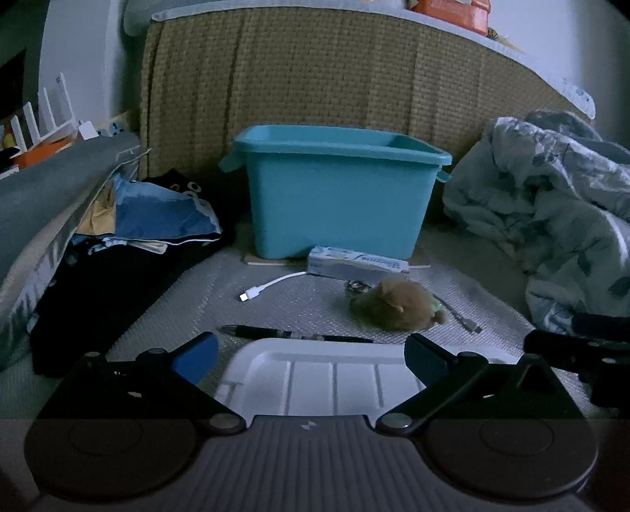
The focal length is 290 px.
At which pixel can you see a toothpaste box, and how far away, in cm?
[356,263], 34.0 cm

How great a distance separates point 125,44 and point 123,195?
478 mm

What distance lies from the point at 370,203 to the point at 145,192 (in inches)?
12.29

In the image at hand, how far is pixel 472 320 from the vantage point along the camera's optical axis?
0.290m

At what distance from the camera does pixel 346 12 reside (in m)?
0.395

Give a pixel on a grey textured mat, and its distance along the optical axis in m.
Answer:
(299, 307), 0.302 m

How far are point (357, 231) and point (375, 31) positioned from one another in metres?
0.400

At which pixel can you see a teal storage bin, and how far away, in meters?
(339,197), 0.333 meters

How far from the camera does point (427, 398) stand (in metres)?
0.066

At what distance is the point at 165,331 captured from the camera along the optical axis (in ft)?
0.838

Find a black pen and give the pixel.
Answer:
[291, 334]

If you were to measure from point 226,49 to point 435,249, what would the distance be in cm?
50.4

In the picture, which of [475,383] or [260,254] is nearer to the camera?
[475,383]

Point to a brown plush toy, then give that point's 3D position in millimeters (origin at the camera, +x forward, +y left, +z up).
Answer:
(398,305), at (255, -78, -38)

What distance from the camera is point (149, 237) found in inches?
12.72

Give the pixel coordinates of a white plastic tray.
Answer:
[315,378]

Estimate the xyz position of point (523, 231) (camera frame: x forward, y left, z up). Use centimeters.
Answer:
(36.4, -32.4, 4.9)

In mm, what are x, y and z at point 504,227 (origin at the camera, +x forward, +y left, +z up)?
(391, -307, 58)

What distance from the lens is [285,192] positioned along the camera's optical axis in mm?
325

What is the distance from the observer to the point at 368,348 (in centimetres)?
23.2

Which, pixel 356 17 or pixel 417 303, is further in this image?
pixel 356 17

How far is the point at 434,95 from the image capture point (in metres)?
0.469

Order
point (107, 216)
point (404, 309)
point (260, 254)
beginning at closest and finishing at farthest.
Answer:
point (404, 309) → point (107, 216) → point (260, 254)
